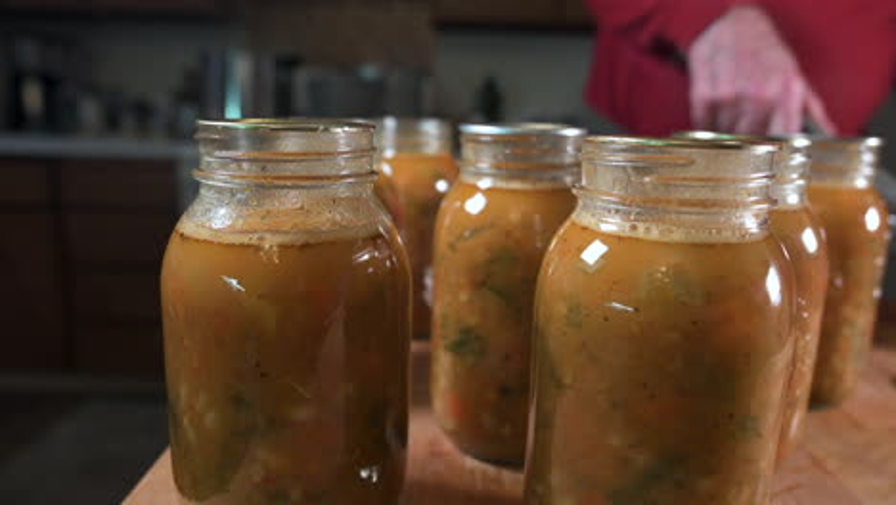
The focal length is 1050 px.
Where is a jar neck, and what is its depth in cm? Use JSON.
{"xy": [676, 188], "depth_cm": 47.3}
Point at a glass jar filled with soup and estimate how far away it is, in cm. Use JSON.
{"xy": [496, 278], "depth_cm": 58.7}
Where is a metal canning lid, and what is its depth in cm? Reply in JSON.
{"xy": [678, 144], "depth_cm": 46.5}
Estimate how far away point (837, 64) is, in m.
0.880
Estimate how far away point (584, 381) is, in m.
0.490
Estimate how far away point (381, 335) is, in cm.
51.1
